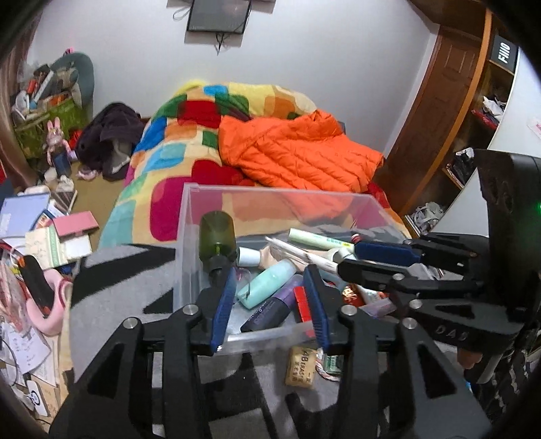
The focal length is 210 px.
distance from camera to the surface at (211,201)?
Somewhere near 22.7 cm.
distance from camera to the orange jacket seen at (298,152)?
Somewhere near 53.6 cm.
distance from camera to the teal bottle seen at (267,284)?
Somewhere near 20.3 cm.
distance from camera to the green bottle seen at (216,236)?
Somewhere near 20.9 cm.
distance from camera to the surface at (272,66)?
Somewhere near 131.4 cm.
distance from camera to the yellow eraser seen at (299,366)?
Somewhere near 15.1 cm.
